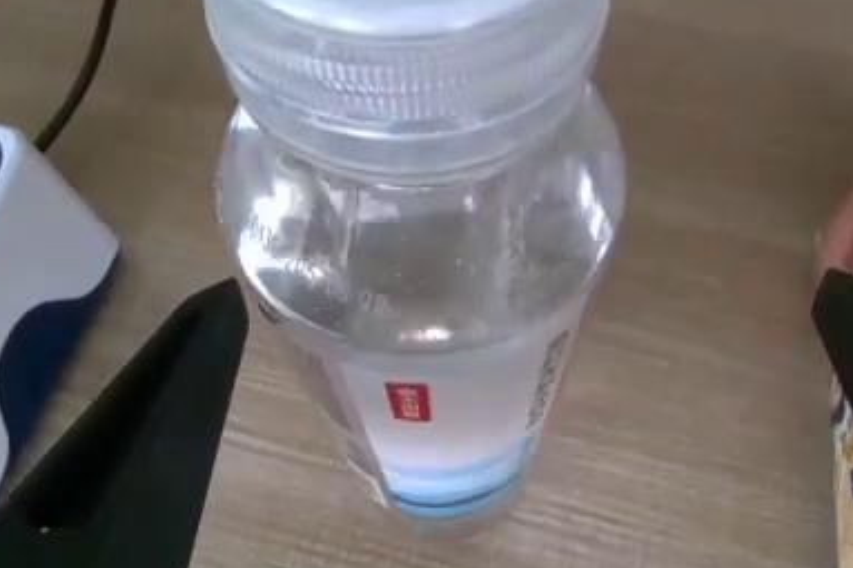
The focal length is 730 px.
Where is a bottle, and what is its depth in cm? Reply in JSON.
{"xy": [417, 228], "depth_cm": 8.9}
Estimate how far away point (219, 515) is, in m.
0.226
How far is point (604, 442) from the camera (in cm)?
24.0
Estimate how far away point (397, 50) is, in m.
0.065
